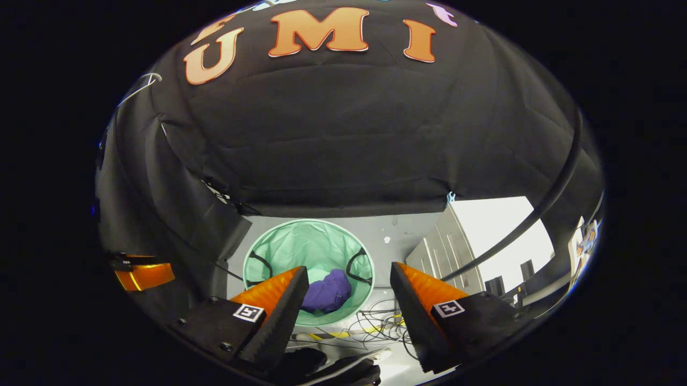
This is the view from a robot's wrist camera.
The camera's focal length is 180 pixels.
farther from camera: the hamper near [278, 236] or the garment near [328, 291]? My answer is the garment.
farther from camera: the spot at pixel [377, 243] or the spot at pixel [465, 125]? The spot at pixel [377, 243] sits farther back.
Can you tell how far the spot at pixel [234, 258] is from the camera? [millimeters] It's about 1006 mm away.
Of the spot at pixel [392, 123] and the spot at pixel [439, 192], which sits deeper in the scene? The spot at pixel [439, 192] is further away.
Camera-to-spot at pixel [215, 130] range? [millimeters] 583 mm or so.
distance camera the spot at pixel [304, 142]
[millimeters] That's 724 mm.
How far does the hamper near [278, 236] sit from the garment near [328, 291]? [millimeters] About 400 mm.
